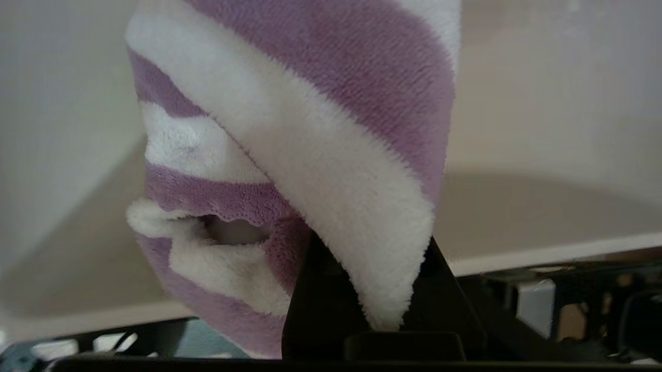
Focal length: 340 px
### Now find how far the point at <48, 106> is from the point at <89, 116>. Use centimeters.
2.4 cm

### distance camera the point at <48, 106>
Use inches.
9.3 in

